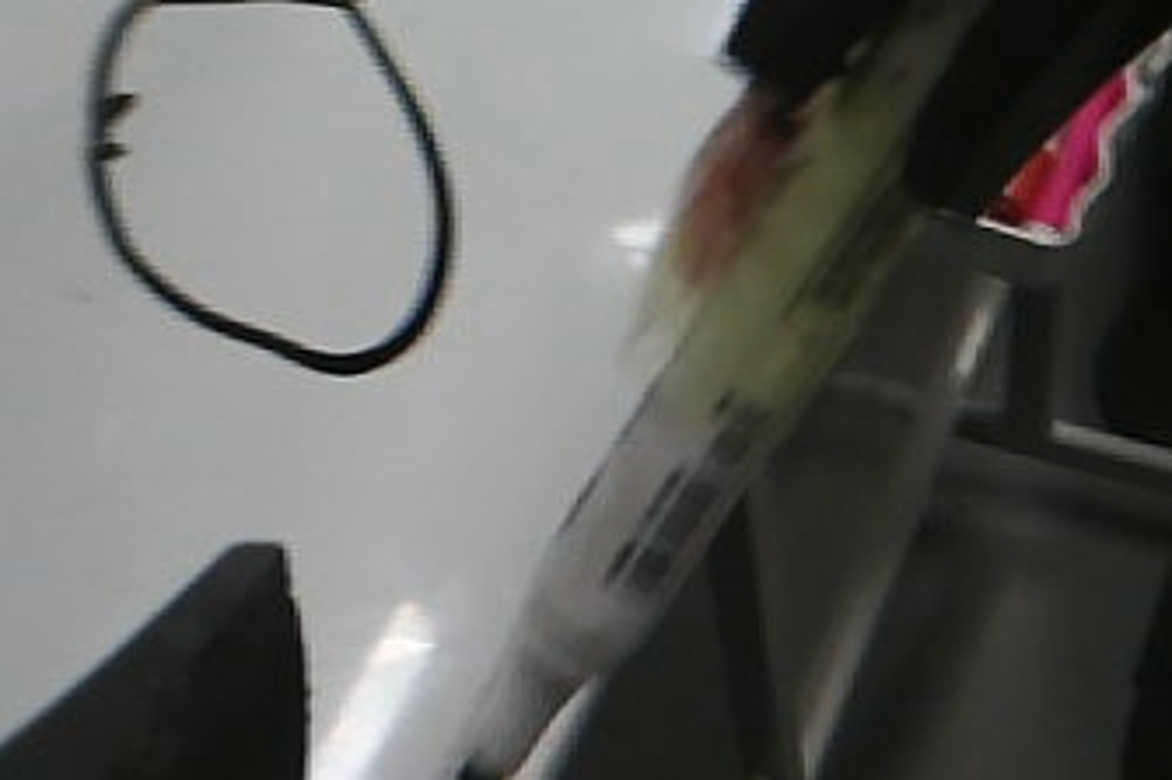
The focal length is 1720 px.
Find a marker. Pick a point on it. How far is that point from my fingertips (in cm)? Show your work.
Where the fingertips would meet: at (716, 672), depth: about 11.6 cm
Marker: at (771, 330), depth: about 17.7 cm
Ahead = object depth - fingertip depth = 17.7 - 11.6 = 6.1 cm
Right of the fingertips: about 0.5 cm
Down from the fingertips: about -1.8 cm
Straight-line distance = sqrt(ahead^2 + right^2 + down^2) = sqrt(6.1^2 + 0.5^2 + (-1.8)^2) = 6.4 cm
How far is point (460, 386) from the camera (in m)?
0.332
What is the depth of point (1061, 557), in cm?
122.4
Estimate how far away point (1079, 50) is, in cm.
15.2
